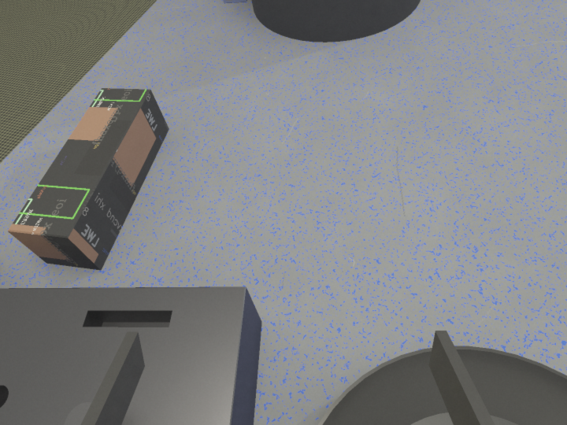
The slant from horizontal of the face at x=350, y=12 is 89 deg.
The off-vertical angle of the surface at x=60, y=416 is 90 deg.
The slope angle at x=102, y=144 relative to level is 0 deg.
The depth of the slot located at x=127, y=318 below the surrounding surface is 17 mm.
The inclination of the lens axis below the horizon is 54 deg.
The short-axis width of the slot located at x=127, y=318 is 9 mm.
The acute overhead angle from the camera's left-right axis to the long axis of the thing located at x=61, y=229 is 79 deg.
